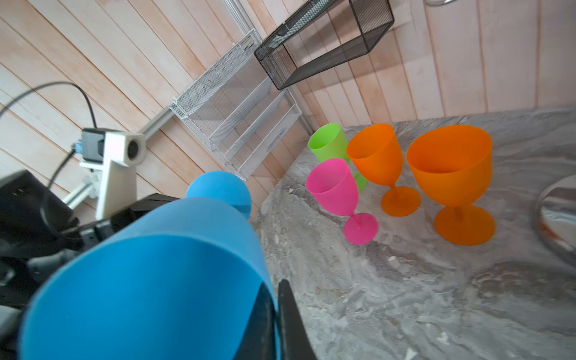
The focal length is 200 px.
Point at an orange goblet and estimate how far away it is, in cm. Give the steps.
Pixel: (448, 156)
Edge pixels: (448, 126), (452, 242)
Size in pixels = √((452 - 448)² + (242 - 126)²) = 116 px
True size ≈ 18.4 cm
Depth = focal length × true size / size in pixels = 200 × 18.4 / 116 = 31.7 cm
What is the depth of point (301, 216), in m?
0.590
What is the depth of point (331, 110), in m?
0.779
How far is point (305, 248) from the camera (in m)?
0.503
